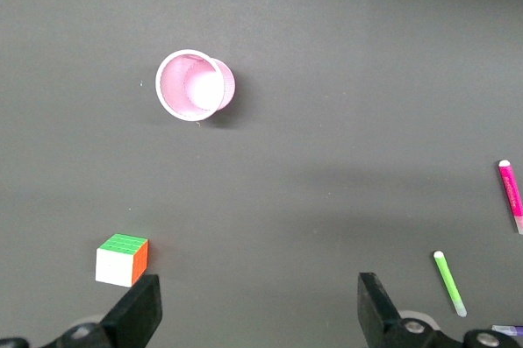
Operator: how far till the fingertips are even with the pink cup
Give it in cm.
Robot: Approx. 37.5 cm.
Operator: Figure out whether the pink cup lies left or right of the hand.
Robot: Left.
